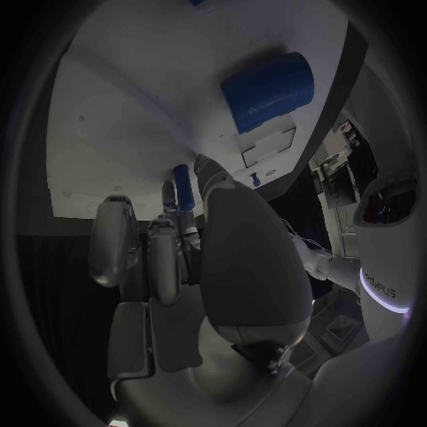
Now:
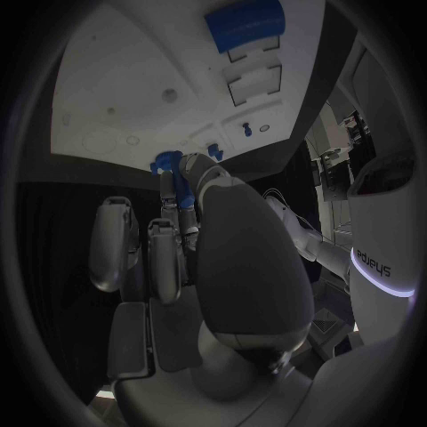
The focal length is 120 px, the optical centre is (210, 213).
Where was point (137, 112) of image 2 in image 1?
[145, 186]
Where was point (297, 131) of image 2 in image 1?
[300, 163]
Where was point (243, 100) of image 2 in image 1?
[254, 161]
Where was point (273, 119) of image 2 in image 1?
[279, 163]
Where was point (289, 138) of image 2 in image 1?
[293, 170]
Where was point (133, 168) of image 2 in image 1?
[141, 220]
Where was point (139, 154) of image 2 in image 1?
[147, 210]
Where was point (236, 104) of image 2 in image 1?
[247, 166]
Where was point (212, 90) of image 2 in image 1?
[222, 154]
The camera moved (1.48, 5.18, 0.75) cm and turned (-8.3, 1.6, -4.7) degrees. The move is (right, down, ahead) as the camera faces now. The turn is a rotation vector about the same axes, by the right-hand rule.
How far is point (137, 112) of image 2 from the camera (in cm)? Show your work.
Match in image 1: (145, 186)
Lens distortion: too large to triangulate
Depth by eye ~ 11.5 cm
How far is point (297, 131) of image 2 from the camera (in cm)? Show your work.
Match in image 1: (300, 163)
Lens distortion: too large to triangulate
Depth by eye ~ 25.0 cm
